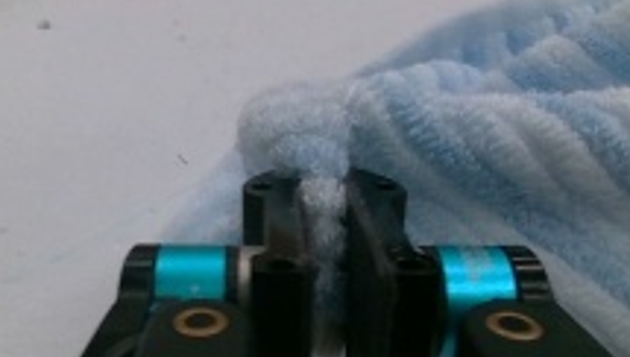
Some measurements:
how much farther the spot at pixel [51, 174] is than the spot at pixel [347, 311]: 102 mm
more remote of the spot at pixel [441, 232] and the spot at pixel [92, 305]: The spot at pixel [92, 305]
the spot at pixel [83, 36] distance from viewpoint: 251 mm
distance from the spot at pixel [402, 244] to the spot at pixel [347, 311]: 15 mm
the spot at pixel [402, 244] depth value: 84 mm
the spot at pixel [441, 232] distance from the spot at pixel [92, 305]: 93 mm
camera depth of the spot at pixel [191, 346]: 65 mm
